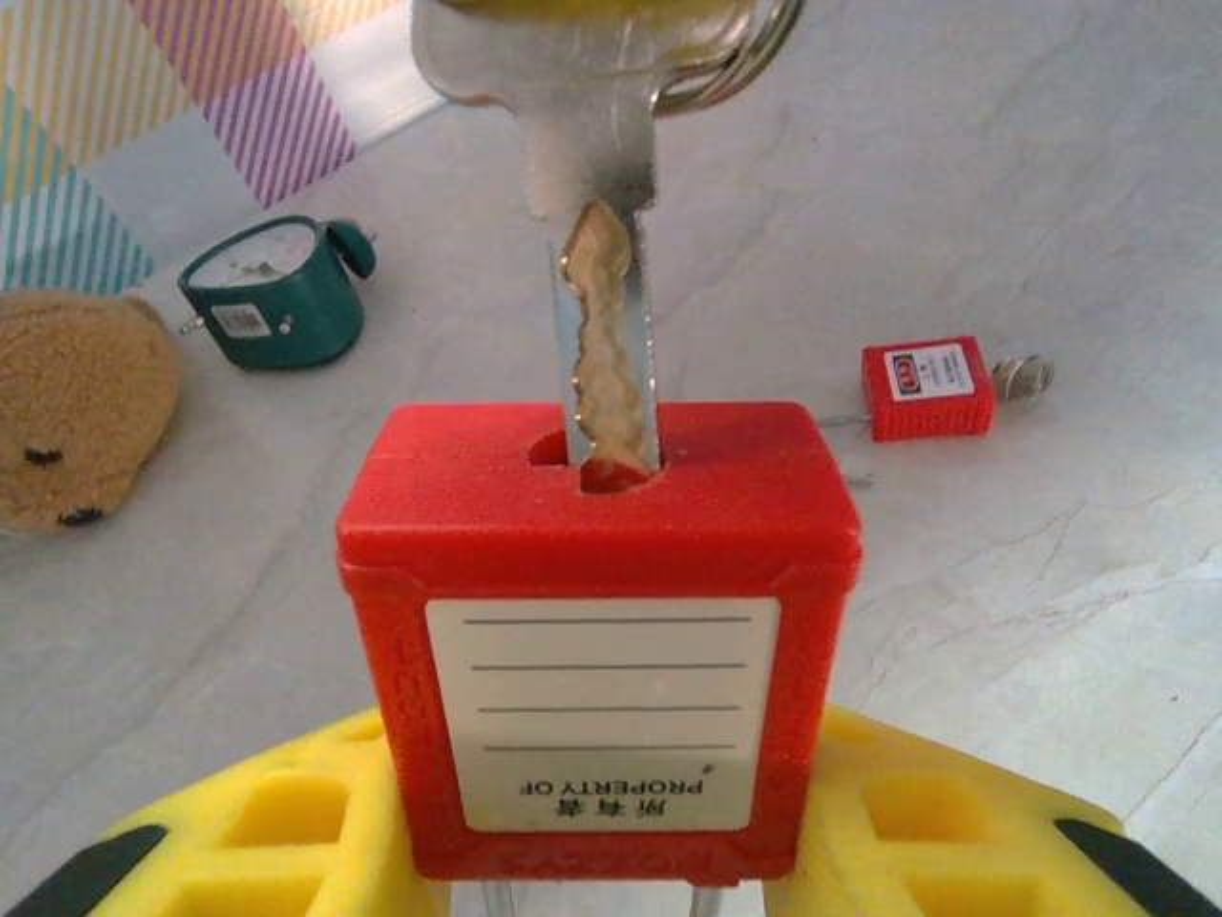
Which lies at a shorter distance from the camera: the key or the teal alarm clock? -> the key
Is the breadth of the teal alarm clock smaller than 1.8 inches? (Y/N) -> N
hey which is further back, the teddy bear or the red padlock -> the teddy bear
